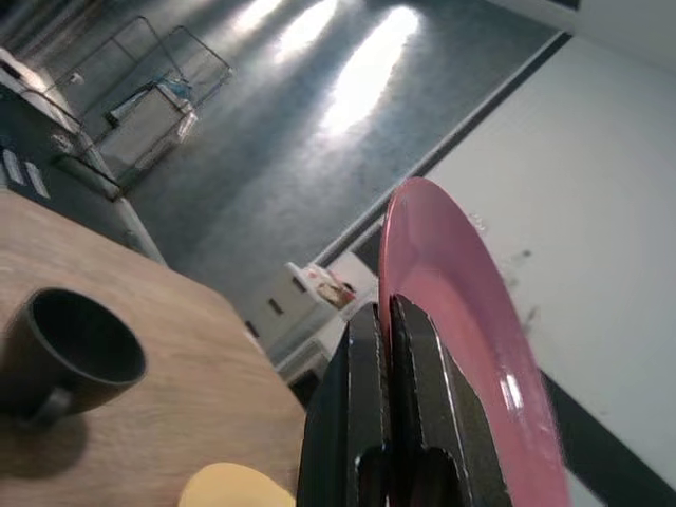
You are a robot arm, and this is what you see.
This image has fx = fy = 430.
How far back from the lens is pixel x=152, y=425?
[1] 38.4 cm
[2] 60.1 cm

[1] 38.4 cm

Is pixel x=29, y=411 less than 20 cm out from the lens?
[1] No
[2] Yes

[1] No

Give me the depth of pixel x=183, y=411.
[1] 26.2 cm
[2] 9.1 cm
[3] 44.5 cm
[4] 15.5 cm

[3] 44.5 cm

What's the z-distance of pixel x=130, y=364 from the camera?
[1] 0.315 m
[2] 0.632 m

[1] 0.315 m

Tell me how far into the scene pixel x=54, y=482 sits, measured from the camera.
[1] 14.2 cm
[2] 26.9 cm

[2] 26.9 cm

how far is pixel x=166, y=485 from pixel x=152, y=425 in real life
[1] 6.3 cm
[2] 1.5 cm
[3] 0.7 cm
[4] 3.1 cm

[1] 6.3 cm

